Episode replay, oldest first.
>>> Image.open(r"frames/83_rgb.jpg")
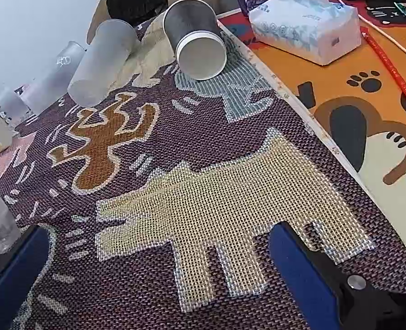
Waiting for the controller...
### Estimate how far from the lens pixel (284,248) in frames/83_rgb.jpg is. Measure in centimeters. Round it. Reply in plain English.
Depth: 10 centimetres.

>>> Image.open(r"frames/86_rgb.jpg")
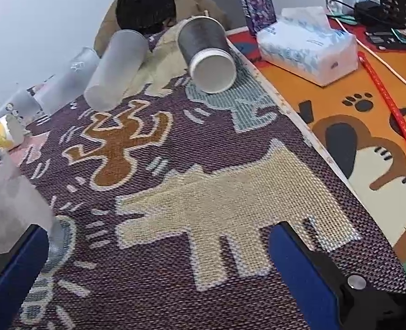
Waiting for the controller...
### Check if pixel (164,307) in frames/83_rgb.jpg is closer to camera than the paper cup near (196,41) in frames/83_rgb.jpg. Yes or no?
yes

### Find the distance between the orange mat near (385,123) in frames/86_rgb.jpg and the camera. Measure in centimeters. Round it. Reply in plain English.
About 26 centimetres.

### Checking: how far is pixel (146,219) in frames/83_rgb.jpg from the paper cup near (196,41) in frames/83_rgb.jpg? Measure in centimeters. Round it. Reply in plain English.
The distance is about 21 centimetres.

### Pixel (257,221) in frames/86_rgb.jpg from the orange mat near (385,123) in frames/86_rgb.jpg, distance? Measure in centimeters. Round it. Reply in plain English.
Best guess: 19 centimetres.

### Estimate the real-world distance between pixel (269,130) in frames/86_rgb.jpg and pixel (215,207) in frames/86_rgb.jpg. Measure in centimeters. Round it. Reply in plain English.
It's about 11 centimetres.

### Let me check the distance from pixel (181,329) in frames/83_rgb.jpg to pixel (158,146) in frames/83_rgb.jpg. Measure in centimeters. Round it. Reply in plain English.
That's roughly 18 centimetres.

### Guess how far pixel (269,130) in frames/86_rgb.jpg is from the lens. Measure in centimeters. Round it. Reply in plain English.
Roughly 29 centimetres.

